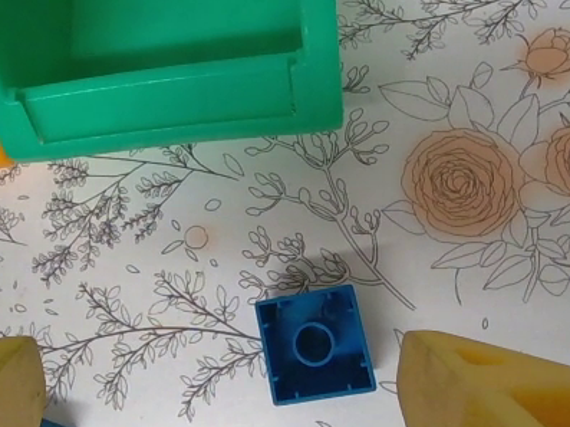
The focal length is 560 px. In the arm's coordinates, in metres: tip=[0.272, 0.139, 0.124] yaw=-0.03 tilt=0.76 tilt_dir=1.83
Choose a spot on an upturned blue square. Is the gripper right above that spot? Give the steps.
Upturned blue square: pixel (316, 341)
Going straight down, the gripper lands at: (294, 334)
Offset right in the image ~ 0.006 m
Offset up in the image ~ -0.002 m
Image right, in the arm's axes = (cos(yaw), sin(yaw)) = (cos(-0.03), sin(-0.03)) = (1.000, -0.030)
Image up, in the arm's axes = (-sin(yaw), cos(yaw)) = (0.030, 1.000)
Move = offset right * image right + offset up * image up = 0.006 * (1.000, -0.030) + (-0.002) * (0.030, 1.000) = (0.006, -0.002) m
Target = tip + move = (0.272, 0.139) + (0.006, -0.002) = (0.278, 0.137) m
Distance to move = sqrt(0.006**2 + (-0.002)**2) = 0.006 m
Lined up (within 0.02 m)? 0.006 < 0.02, so yes
